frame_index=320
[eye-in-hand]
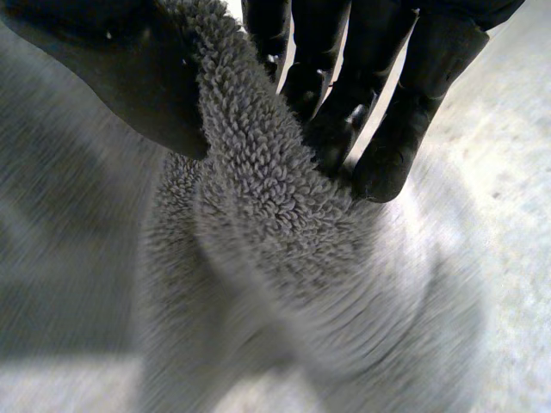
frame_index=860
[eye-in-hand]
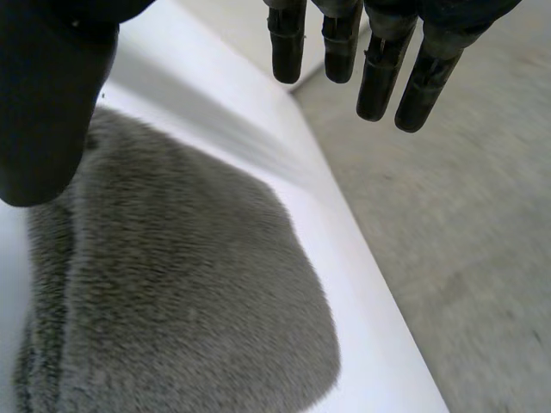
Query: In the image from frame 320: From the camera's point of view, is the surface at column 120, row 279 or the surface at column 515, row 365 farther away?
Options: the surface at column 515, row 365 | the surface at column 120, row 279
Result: the surface at column 120, row 279
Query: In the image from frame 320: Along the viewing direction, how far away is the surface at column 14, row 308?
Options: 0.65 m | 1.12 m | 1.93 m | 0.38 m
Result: 0.65 m
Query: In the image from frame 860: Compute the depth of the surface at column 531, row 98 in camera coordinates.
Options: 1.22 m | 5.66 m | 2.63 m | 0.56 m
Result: 0.56 m
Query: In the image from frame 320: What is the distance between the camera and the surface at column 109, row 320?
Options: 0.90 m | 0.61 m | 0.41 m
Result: 0.61 m
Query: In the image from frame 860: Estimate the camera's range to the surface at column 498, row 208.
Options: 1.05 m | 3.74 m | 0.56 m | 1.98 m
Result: 0.56 m
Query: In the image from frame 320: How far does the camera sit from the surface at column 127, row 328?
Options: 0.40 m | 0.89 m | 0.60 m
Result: 0.60 m
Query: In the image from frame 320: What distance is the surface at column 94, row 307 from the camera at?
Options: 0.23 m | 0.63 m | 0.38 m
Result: 0.63 m
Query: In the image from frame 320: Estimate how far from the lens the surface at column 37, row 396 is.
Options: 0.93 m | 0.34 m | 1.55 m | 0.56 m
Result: 0.56 m
